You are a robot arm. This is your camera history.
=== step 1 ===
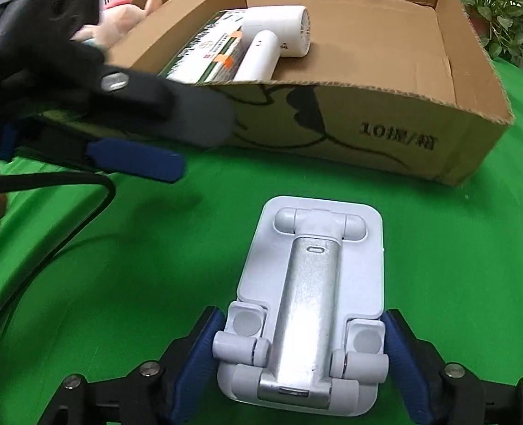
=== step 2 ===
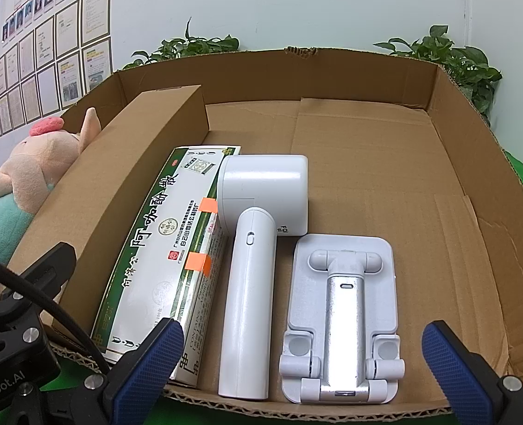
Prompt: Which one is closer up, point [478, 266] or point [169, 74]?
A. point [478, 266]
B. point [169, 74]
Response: A

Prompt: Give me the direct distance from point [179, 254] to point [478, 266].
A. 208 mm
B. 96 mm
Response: A

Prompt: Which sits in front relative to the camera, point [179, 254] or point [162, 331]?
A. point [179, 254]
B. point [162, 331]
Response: B

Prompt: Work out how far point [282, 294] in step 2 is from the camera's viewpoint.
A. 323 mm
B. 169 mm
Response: B

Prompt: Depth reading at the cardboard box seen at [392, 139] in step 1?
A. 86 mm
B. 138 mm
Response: B

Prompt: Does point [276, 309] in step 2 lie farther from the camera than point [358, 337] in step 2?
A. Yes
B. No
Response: A

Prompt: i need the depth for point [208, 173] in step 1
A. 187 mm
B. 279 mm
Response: A

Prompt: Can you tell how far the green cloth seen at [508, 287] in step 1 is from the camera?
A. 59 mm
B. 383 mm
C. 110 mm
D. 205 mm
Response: C

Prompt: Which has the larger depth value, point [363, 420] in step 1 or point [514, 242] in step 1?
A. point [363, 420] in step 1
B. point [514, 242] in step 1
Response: B

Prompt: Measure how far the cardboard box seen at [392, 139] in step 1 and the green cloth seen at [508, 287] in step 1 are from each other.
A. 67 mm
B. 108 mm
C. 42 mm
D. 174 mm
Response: B

